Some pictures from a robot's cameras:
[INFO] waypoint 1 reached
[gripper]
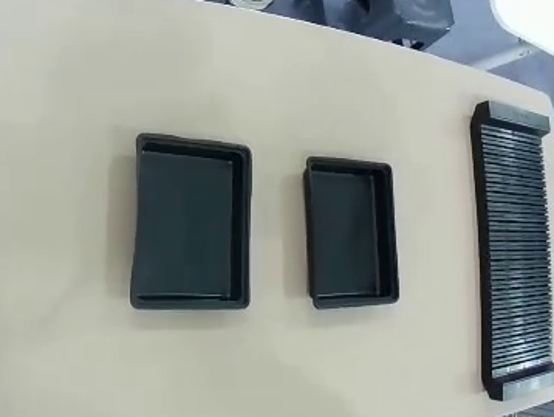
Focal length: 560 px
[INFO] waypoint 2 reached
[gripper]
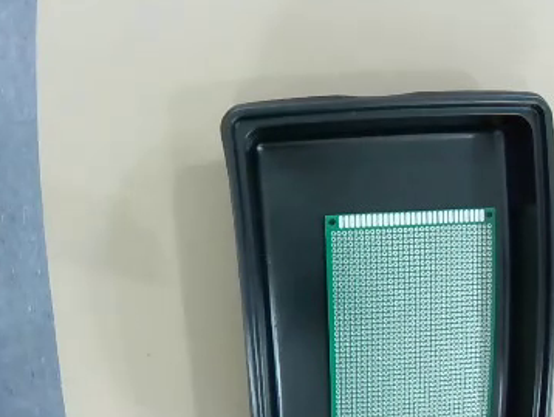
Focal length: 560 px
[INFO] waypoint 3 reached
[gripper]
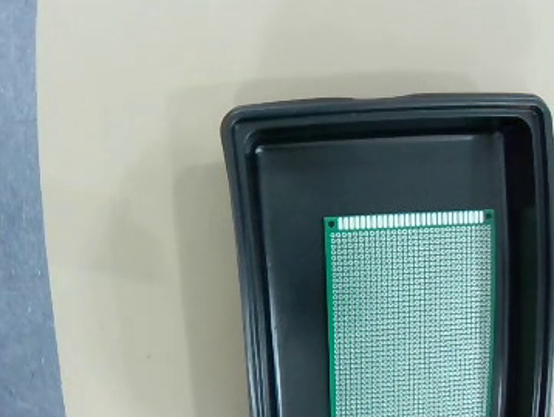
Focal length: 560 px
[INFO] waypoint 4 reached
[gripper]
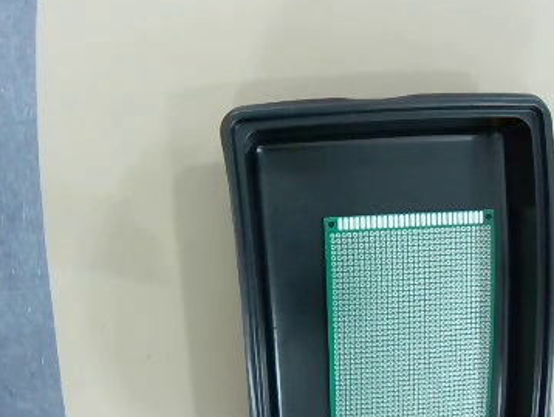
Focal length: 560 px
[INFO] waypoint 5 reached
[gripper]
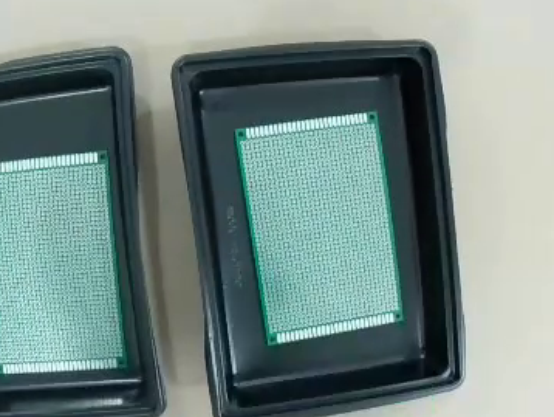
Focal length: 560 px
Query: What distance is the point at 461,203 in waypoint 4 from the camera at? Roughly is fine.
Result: about 0.25 meters
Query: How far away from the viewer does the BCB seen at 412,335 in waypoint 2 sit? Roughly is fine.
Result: about 0.25 meters
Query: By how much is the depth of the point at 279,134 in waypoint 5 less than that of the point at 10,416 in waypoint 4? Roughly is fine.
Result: 0.83 meters
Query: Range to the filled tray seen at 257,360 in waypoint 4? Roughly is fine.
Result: about 0.22 meters
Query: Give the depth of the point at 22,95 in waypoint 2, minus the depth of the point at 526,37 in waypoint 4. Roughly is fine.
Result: 0.85 meters
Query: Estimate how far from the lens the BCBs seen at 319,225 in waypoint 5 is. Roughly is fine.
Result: about 0.31 meters
